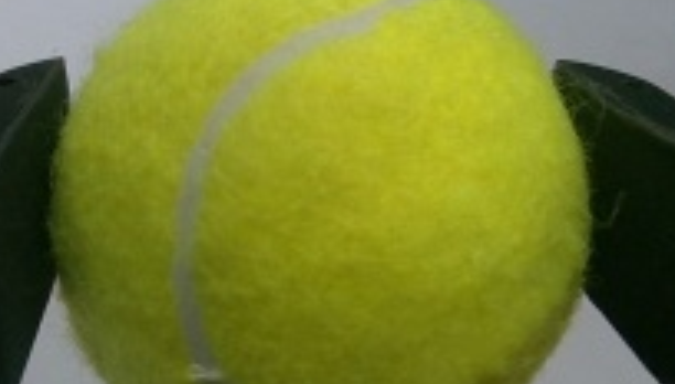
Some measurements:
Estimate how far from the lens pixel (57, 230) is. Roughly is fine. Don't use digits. Nine centimetres.
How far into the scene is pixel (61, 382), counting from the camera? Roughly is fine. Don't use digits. Twenty-five centimetres.
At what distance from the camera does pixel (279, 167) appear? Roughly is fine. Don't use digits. Eight centimetres.
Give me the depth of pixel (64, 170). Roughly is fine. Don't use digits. Nine centimetres.
